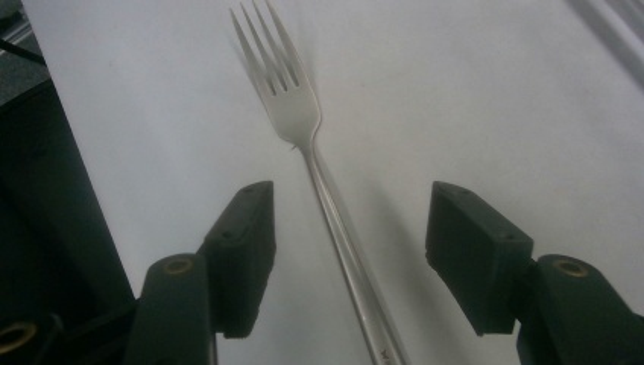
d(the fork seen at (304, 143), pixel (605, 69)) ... 130 mm.
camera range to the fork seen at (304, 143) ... 153 mm.
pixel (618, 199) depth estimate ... 129 mm.
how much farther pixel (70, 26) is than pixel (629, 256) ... 60 mm.
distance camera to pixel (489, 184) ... 138 mm.
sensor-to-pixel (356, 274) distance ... 140 mm.
